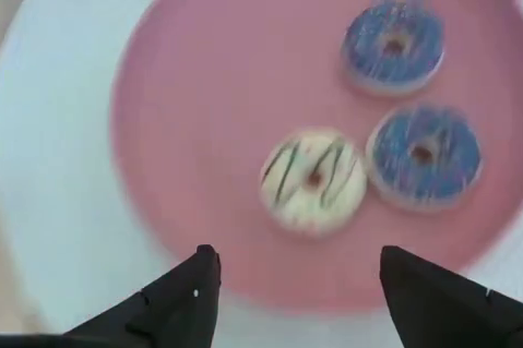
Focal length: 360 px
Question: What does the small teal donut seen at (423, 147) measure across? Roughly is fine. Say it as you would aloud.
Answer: Forty-six millimetres

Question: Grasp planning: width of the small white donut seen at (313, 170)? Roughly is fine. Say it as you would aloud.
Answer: Forty-six millimetres

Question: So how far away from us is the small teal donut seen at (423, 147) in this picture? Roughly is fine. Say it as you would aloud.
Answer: One hundred fifty-one millimetres

